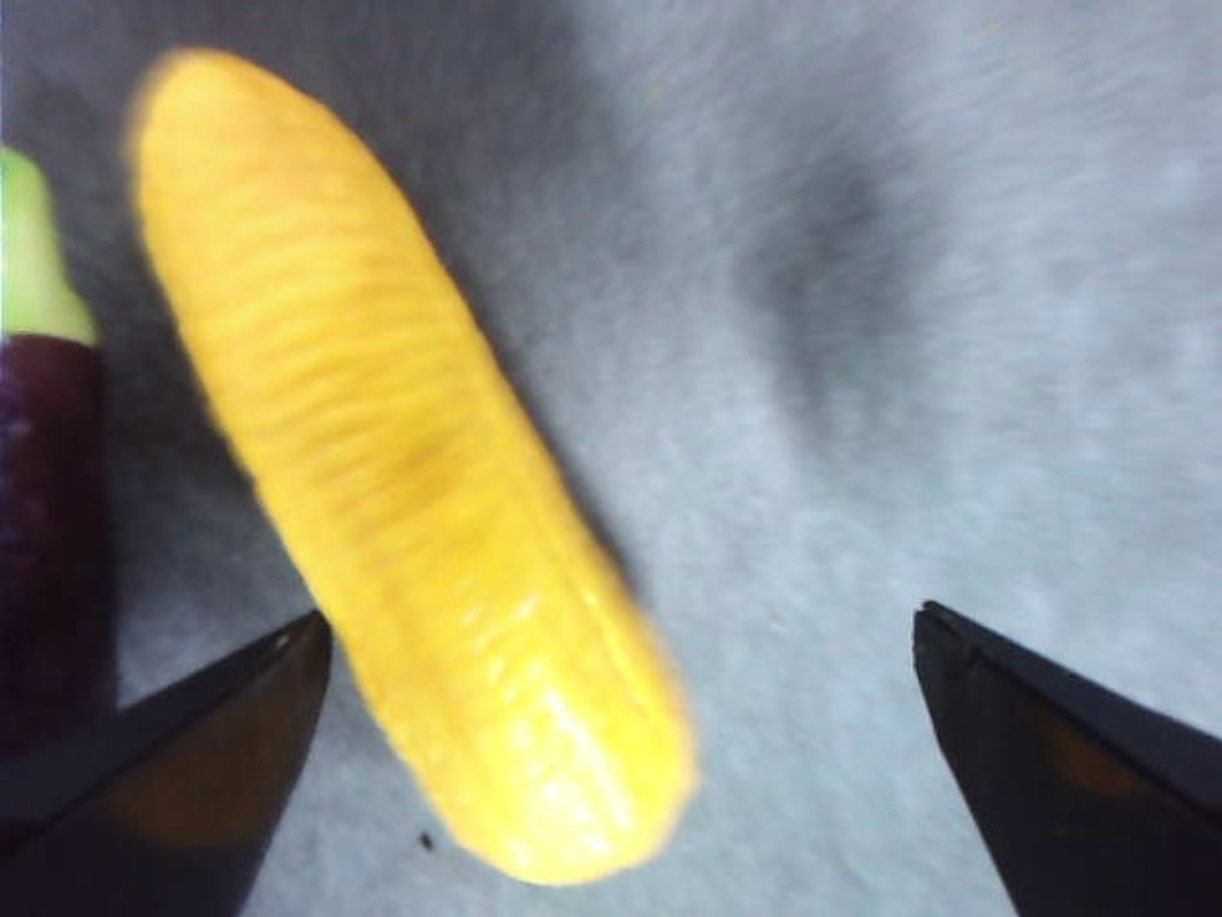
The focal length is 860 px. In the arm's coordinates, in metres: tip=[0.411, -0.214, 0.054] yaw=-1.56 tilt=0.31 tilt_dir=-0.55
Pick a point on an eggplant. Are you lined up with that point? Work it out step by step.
Eggplant: pixel (58, 581)
Going straight down, the gripper lands at: (620, 627)
Offset right in the picture ≈ -0.082 m
Offset up in the picture ≈ 0.011 m
Picture right, in the arm's axes = (cos(yaw), sin(yaw)) = (cos(-1.56), sin(-1.56)) = (0.011, -1.000)
Picture up, in the arm's axes = (-sin(yaw), cos(yaw)) = (1.000, 0.011)
Move = offset right × picture right + offset up × picture up = -0.082 × (0.011, -1.000) + 0.011 × (1.000, 0.011) = (0.010, 0.082) m
Target = tip + move = (0.411, -0.214) + (0.010, 0.082) = (0.421, -0.132) m
Distance to move = √(0.010² + 0.082²) = 0.083 m
Lined up (within 0.02 m)? 0.083 ≥ 0.02, so no
